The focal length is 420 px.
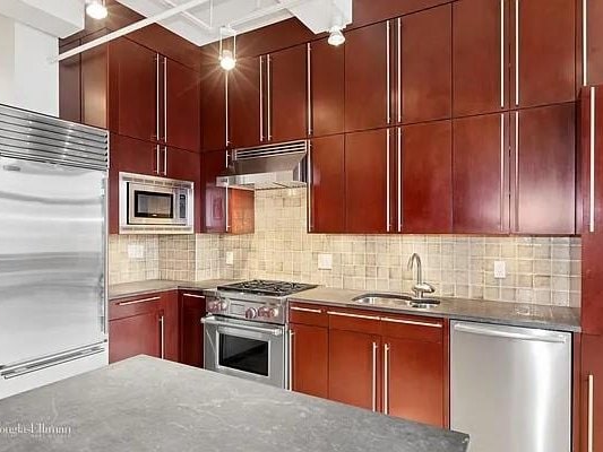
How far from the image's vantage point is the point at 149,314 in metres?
3.29

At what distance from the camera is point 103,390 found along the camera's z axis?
127cm

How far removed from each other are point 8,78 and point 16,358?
181cm

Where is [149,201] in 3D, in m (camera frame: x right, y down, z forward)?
(-1.23, -0.20, 3.36)

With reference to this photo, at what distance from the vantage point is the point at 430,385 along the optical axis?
251cm

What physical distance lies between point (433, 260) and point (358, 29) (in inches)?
70.3

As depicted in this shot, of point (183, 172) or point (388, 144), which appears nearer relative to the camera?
point (388, 144)

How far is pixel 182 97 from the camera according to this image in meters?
3.67

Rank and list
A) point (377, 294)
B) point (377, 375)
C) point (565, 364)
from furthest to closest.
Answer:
point (377, 294) > point (377, 375) > point (565, 364)

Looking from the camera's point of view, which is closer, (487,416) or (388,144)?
(487,416)

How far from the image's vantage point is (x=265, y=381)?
312cm

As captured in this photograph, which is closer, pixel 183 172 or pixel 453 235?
pixel 453 235

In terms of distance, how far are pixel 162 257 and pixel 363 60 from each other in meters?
2.60

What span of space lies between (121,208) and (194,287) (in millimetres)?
879

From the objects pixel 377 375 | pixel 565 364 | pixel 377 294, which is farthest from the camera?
pixel 377 294

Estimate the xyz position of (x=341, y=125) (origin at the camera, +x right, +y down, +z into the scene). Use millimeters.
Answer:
(295, -748, 3118)

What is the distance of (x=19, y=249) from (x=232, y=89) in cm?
211

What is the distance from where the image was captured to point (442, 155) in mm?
2745

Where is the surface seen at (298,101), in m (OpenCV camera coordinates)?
(-0.03, -0.99, 3.31)

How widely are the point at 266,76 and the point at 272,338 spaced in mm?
2110

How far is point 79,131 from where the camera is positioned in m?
2.66

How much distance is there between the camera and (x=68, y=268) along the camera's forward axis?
2551mm

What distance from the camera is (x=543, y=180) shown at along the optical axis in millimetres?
2447
